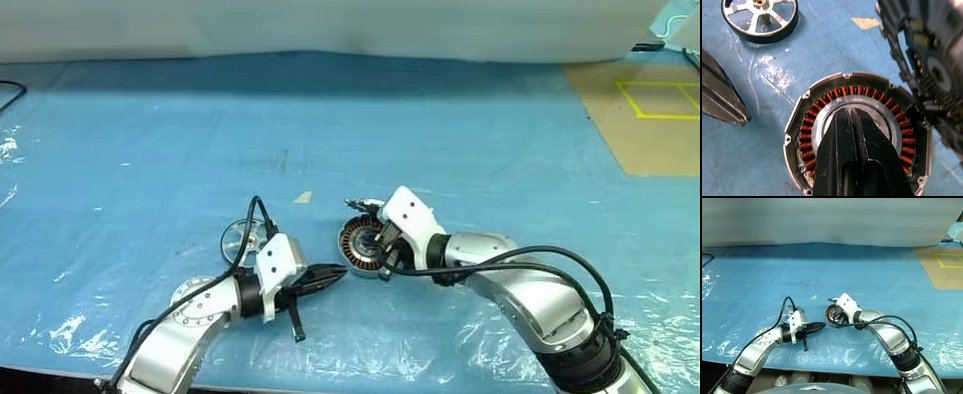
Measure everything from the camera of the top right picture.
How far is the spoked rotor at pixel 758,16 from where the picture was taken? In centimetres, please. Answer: Approximately 17.8cm.
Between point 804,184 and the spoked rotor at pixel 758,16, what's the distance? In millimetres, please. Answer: Approximately 178mm.
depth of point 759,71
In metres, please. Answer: Approximately 0.169m.
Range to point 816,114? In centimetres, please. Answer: Approximately 11.9cm.
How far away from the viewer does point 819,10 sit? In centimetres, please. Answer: Approximately 21.1cm.
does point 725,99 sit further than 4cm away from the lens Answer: Yes.
